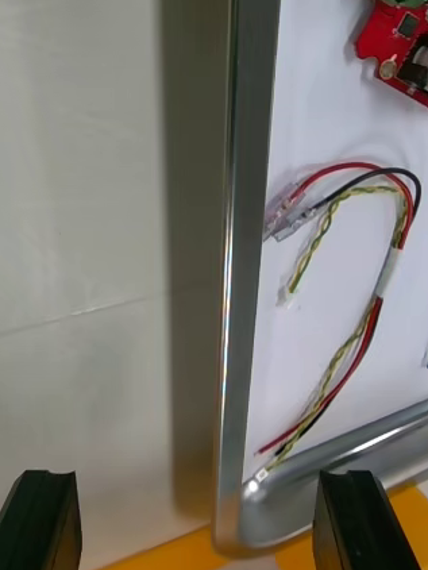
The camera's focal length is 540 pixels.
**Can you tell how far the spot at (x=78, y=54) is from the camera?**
The depth is 5.1 in.

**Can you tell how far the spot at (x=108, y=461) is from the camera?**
The depth is 9.0 in.

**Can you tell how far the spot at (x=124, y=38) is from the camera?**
The depth is 5.2 in.

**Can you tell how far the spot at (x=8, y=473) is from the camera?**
The depth is 8.1 in.

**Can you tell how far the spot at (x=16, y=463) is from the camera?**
The depth is 8.1 in.

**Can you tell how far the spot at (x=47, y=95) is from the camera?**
The depth is 5.2 in.

